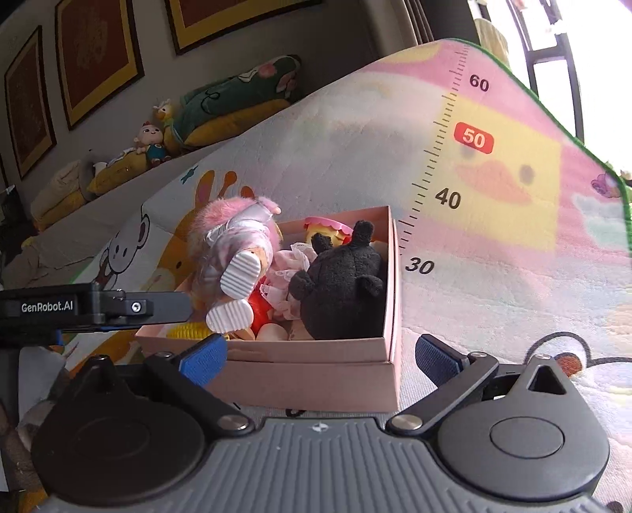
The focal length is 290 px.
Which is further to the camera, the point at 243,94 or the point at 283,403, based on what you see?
the point at 243,94

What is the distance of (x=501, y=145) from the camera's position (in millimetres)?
311

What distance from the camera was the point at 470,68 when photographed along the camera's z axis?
328mm

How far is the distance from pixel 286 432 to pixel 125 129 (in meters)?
1.70

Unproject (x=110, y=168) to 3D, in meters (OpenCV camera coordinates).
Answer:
(-1.016, -0.471, 1.107)

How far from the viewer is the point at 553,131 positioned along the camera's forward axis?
288 millimetres

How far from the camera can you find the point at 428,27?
0.53 m

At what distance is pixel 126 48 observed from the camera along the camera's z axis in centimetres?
95.7

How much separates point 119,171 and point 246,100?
72.1 cm

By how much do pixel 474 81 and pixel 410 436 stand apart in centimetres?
46.1

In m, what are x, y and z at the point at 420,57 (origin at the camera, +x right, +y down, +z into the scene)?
(0.157, -0.329, 0.359)

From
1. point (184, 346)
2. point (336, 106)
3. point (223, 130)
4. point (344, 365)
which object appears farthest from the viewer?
point (223, 130)

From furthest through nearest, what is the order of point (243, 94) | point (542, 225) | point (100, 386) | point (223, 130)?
point (223, 130) > point (243, 94) > point (542, 225) > point (100, 386)

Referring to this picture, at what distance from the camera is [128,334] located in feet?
1.06

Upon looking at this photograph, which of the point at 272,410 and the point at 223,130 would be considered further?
the point at 223,130

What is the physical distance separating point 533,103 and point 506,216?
20.5 centimetres

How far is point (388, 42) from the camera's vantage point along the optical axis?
0.53 m

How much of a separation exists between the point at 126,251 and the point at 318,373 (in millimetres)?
596

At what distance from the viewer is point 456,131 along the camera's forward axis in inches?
12.98

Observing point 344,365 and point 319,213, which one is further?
point 319,213

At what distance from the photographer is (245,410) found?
0.655 feet

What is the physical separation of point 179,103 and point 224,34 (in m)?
0.38

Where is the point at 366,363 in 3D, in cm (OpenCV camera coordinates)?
(2.5, 5.3, 15.1)
